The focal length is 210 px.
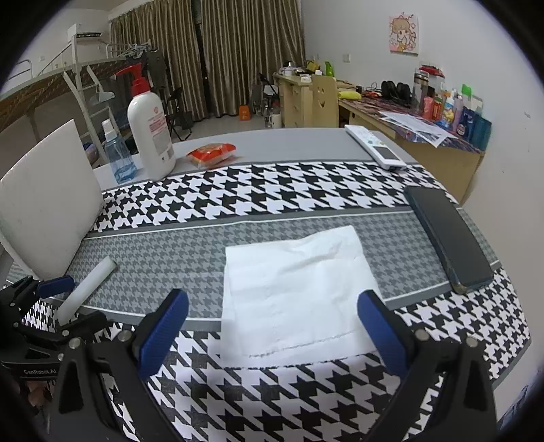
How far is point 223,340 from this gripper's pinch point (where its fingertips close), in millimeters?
55

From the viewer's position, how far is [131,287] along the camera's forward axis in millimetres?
165

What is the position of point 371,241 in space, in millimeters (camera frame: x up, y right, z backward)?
(-10, 99, -191)

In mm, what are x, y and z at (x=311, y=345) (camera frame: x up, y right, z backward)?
(-79, 27, -127)

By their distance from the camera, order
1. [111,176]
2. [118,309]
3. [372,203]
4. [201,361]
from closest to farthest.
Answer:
[201,361] < [118,309] < [372,203] < [111,176]

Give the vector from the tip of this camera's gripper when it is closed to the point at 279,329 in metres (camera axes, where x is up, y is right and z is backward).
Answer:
(-0.031, 0.004, -0.002)

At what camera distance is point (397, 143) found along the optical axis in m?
0.474

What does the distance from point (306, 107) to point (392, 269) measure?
5.469 ft

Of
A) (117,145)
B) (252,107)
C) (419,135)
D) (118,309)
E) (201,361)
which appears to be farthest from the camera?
(252,107)

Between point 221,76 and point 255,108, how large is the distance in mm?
853

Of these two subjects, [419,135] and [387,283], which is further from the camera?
[419,135]

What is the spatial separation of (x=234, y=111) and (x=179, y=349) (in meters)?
3.775

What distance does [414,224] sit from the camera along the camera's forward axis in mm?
205

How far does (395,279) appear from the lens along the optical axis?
160 millimetres

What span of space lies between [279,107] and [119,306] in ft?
9.456

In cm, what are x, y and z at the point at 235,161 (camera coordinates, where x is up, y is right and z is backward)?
(11.3, -5.9, -31.9)

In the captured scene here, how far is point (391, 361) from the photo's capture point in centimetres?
6.3

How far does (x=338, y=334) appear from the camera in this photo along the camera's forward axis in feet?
0.427

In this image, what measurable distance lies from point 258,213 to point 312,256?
0.302 feet

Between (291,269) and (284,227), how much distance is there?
0.067 m

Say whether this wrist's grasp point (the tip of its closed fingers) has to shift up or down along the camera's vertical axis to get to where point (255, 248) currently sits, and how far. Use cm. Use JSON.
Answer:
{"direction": "up", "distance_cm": 2.3}

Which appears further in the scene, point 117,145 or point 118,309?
point 117,145

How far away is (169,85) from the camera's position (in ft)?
8.628

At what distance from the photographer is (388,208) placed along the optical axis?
0.738 ft

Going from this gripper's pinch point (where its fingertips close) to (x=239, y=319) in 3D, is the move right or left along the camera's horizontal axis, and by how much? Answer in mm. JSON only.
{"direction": "left", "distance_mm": 23}

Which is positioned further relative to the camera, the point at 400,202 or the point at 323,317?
the point at 400,202

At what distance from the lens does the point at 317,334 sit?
0.427 ft
